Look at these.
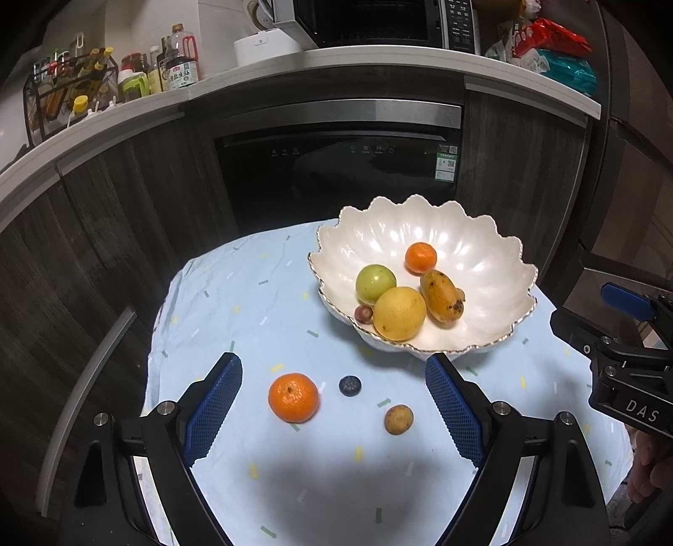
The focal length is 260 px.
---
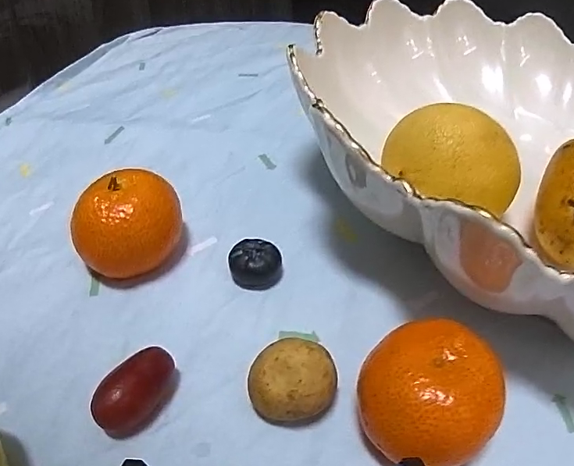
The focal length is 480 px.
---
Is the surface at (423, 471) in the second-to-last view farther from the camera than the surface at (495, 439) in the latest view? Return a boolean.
True
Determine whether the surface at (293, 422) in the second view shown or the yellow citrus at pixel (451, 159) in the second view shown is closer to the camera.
surface at (293, 422) in the second view shown
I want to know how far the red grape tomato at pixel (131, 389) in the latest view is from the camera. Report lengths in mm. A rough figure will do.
138
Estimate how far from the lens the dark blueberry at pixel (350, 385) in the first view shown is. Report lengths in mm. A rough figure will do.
236
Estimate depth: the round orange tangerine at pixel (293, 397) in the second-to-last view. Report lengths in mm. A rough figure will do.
207
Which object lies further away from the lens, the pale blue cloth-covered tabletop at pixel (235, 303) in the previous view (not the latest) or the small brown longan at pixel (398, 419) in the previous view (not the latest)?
pale blue cloth-covered tabletop
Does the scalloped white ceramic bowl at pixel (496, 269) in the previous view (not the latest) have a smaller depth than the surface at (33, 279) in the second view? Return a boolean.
False
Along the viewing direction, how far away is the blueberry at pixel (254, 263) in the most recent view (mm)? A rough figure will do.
185
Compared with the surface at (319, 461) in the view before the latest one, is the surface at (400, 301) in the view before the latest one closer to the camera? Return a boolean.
False
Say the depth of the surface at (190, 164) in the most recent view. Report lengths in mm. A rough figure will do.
253
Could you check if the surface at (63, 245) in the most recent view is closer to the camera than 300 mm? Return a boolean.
True
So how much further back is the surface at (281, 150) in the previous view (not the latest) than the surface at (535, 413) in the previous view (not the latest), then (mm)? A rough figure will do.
350
